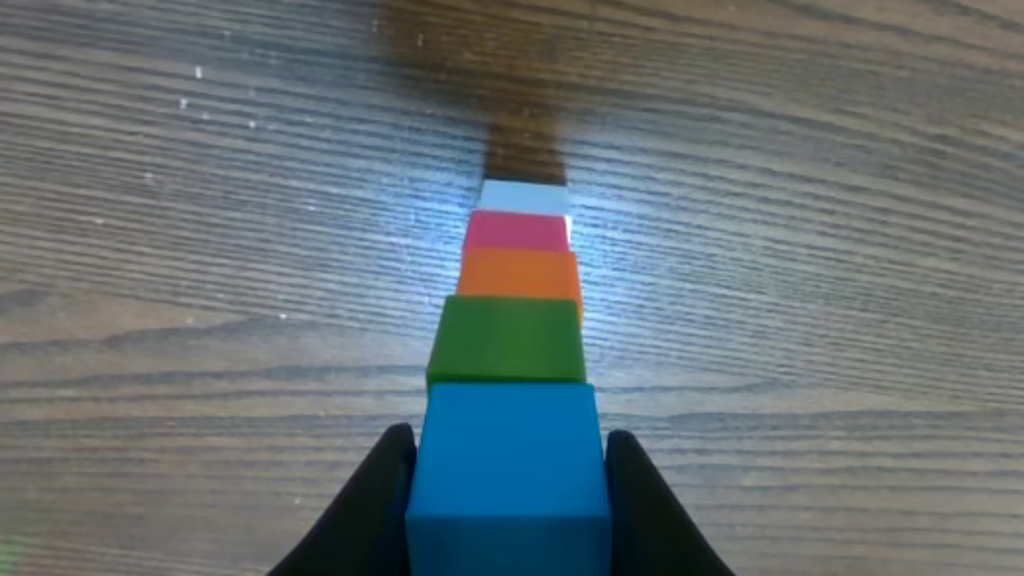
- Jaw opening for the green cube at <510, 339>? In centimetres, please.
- It measures about 2.4 cm.
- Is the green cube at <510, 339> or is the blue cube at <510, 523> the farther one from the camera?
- The green cube sits farther back.
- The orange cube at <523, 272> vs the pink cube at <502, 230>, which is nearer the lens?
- The orange cube, I think.
